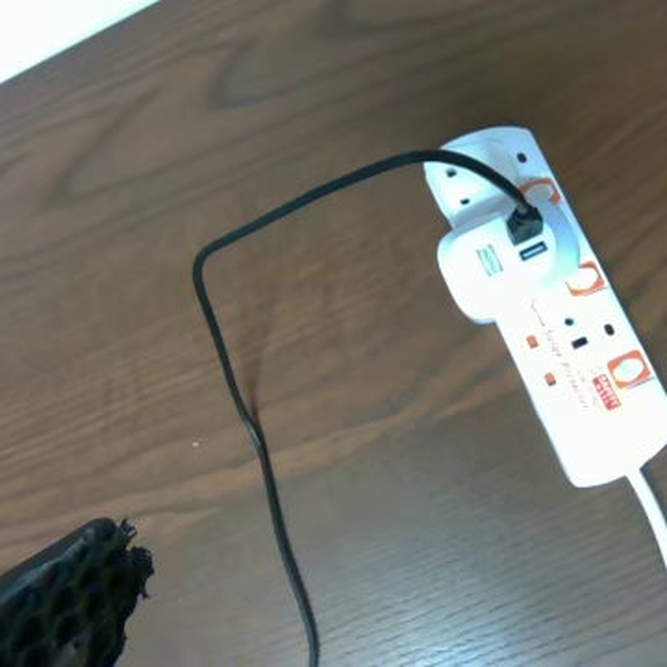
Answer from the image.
- how far do the fingers have to go forward to get to the white adaptor @ (482, 269)
(Unit: cm) Return JSON.
- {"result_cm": 21.7}
- Exercise: find the lateral displacement from the fingertips to the white adaptor @ (482, 269). (Unit: cm) Return JSON. Use signs: + is right.
- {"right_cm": 3.5}
- What forward advance puts the fingertips level with the socket @ (575, 352)? (Unit: cm) Return JSON.
- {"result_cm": 21.4}
- does the gripper need to shift right to line up with the socket @ (575, 352)
Return JSON.
- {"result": true}
- Operator question: is the red switches @ (580, 280) to the gripper's left in this view? Return JSON.
- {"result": false}
- Please estimate how far the red switches @ (580, 280) lies ahead of the gripper tips along its pointing axis. (Unit: cm) Return JSON.
- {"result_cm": 24.0}
